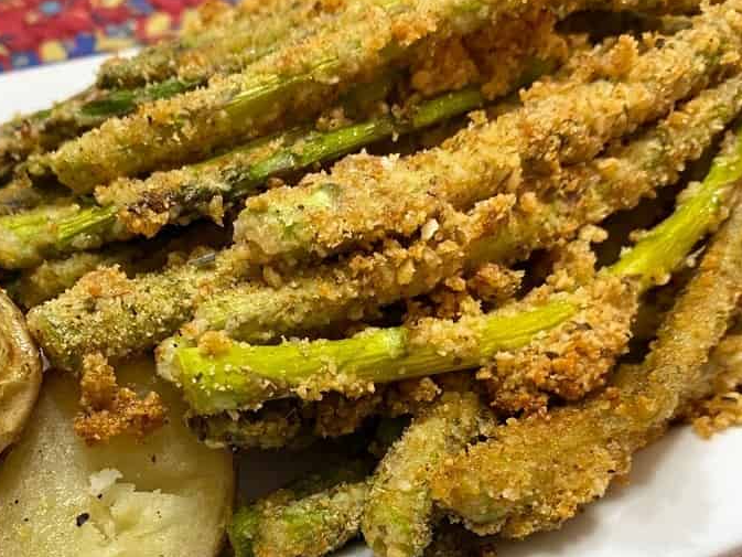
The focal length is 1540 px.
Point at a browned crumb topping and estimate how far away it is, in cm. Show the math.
Location: (113, 405)
Opposite edges: (79, 384), (153, 430)
Size in the image = sqrt((153 - 79)^2 + (430 - 384)^2) = 87 px
Actual size ≈ 1.4 cm
Depth = focal length * actual size / size in the image = 1540 * 1.4 / 87 = 24.8 cm
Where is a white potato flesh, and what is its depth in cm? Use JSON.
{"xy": [99, 513], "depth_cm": 24.6}
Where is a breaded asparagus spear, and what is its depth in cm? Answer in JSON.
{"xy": [371, 54], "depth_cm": 26.4}
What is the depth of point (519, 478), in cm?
23.5
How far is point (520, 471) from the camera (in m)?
0.24
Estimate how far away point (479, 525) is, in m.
0.24
